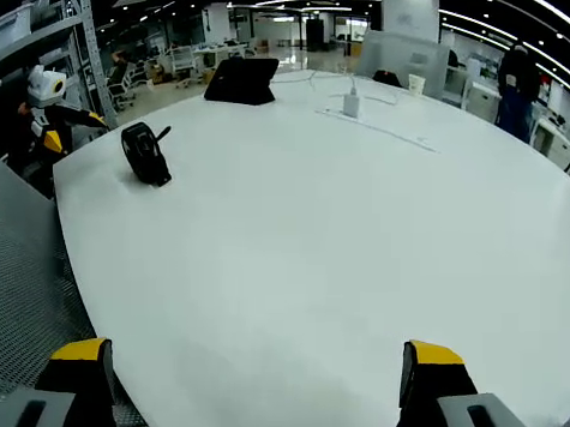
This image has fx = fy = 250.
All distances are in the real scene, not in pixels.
Euclidean the spot at [303, 148]–the spot at [180, 361]: 13.5 inches
closer one (the spot at [312, 210], the spot at [119, 323]): the spot at [119, 323]
true distance the spot at [312, 210] to the spot at [305, 20]: 250.1 inches
closer to camera (the spot at [355, 41] vs the spot at [180, 361]): the spot at [180, 361]
the spot at [303, 148] distance from lens: 15.8 inches
